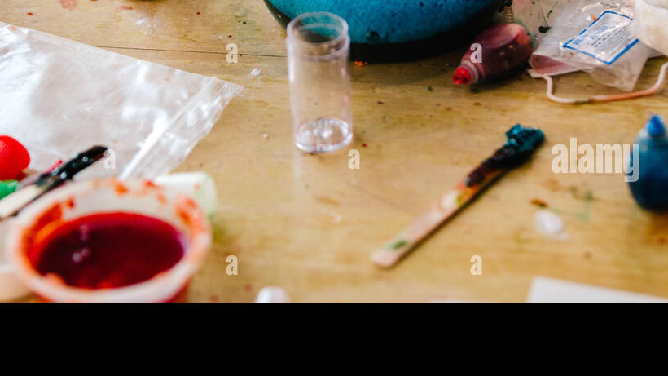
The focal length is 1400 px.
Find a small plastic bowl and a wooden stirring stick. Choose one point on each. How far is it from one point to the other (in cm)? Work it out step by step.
Small plastic bowl: pixel (110, 203), depth ~ 66.7 cm
Wooden stirring stick: pixel (461, 192), depth ~ 71.6 cm
Gap across the image ~ 17.2 cm
Depth gap = 71.6 - 66.7 = 4.9 cm
Straight-line distance = sqrt(gap across the image**2 + depth gap**2) = sqrt(17.2**2 + 4.9**2) = 17.9 cm
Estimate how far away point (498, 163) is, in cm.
73.1
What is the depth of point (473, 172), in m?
0.727
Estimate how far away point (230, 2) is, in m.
0.877
